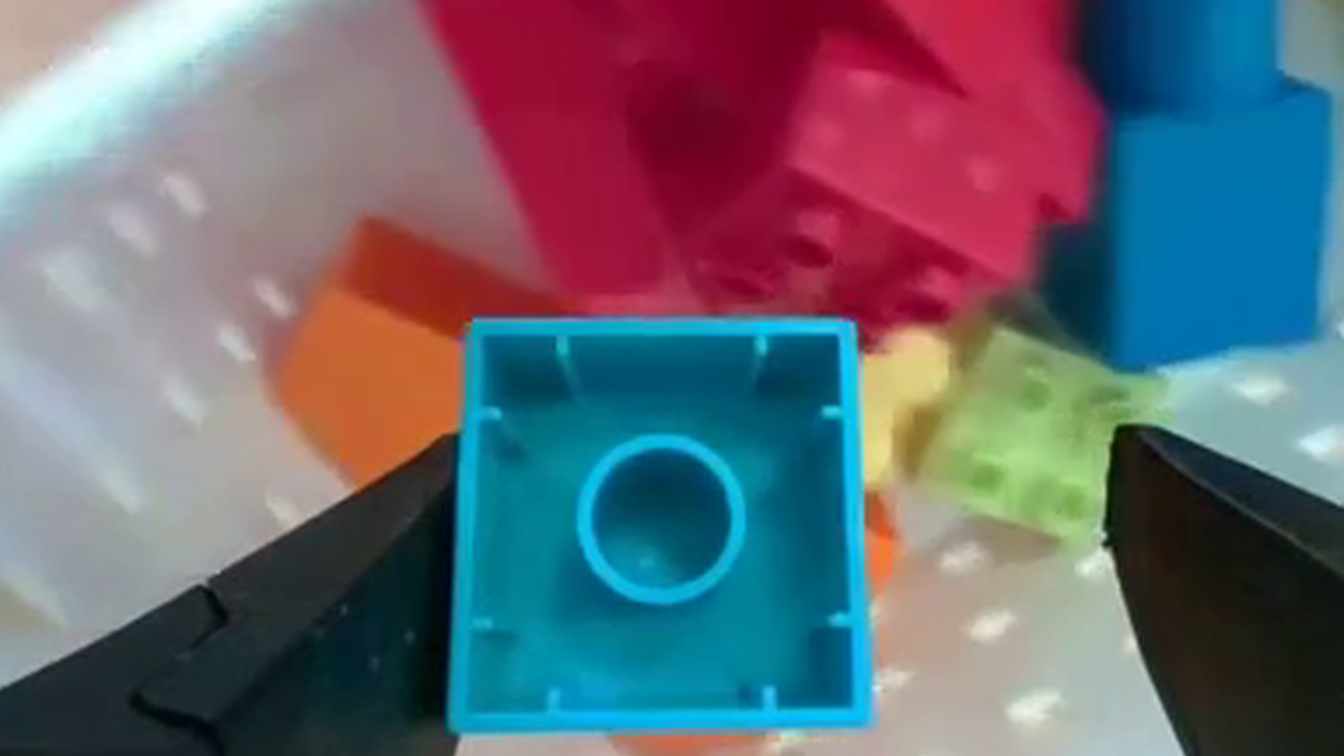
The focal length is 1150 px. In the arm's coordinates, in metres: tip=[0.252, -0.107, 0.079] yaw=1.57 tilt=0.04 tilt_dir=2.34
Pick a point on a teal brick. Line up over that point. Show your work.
Teal brick: pixel (652, 519)
Spot straight below the gripper: (829, 501)
Error right in the image ≈ -0.017 m
Error up in the image ≈ 0.004 m
Image right, in the arm's axes = (cos(yaw), sin(yaw)) = (cos(1.57), sin(1.57)) = (0.001, 1.000)
Image up, in the arm's axes = (-sin(yaw), cos(yaw)) = (-1.000, 0.001)
Move = error right × image right + error up × image up = -0.017 × (0.001, 1.000) + 0.004 × (-1.000, 0.001) = (-0.004, -0.017) m
Goal = tip + move = (0.252, -0.107) + (-0.004, -0.017) = (0.248, -0.124) m
Length of the move = √((-0.004)² + (-0.017)²) = 0.017 m
Lined up to begin with (within 0.02 m)? 0.017 < 0.02, so yes
